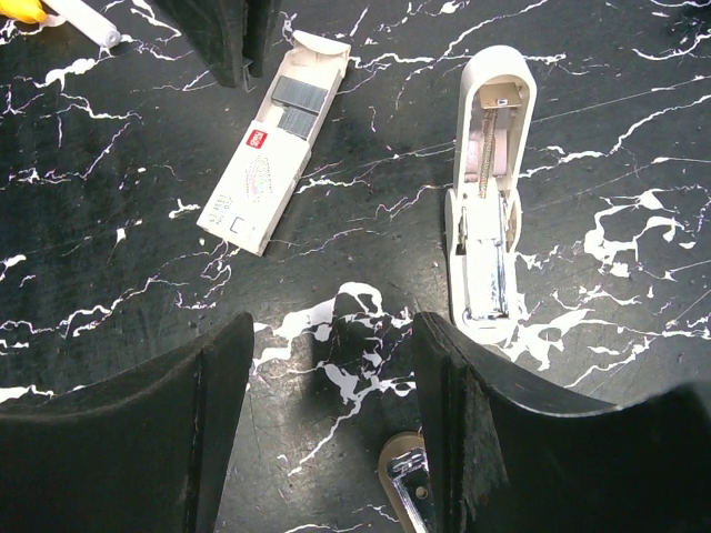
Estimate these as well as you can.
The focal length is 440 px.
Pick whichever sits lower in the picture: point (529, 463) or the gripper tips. Point (529, 463) is lower in the picture.
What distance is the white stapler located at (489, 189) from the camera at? The white stapler located at (489, 189) lies at roughly 17.4 centimeters from the camera.
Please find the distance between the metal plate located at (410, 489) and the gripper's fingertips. The distance from the fingertips to the metal plate located at (410, 489) is 8.2 centimeters.
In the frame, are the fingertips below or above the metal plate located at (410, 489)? In the frame, the fingertips are above the metal plate located at (410, 489).
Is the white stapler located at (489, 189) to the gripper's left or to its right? To reach the white stapler located at (489, 189), the hand has to go right.
